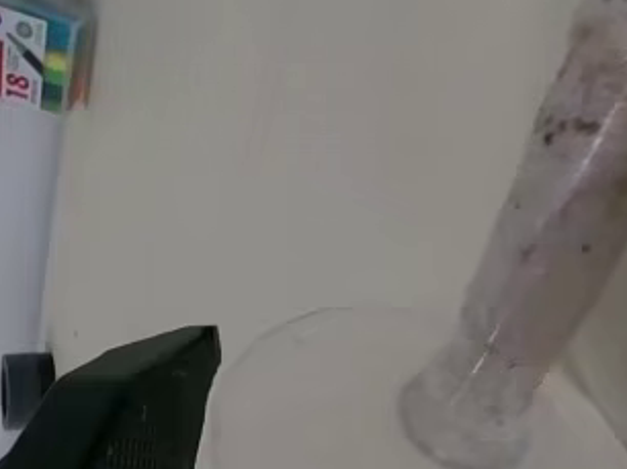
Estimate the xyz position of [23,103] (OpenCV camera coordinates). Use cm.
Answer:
(-19.6, -8.9, 58.2)

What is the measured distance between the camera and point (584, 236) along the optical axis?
0.326 ft

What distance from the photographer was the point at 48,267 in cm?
74.2

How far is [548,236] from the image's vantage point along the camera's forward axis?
0.332 ft

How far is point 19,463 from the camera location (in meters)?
0.066

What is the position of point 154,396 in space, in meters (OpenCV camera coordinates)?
(-0.015, 0.016, 0.081)

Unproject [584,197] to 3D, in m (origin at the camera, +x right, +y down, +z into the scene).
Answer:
(0.033, -0.005, 0.096)

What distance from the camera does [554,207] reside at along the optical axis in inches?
3.88

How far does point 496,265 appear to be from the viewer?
0.359 feet

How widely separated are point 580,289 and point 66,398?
0.217 ft

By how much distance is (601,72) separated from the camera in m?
0.089

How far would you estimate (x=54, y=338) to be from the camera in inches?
27.72

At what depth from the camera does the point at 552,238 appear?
0.331ft
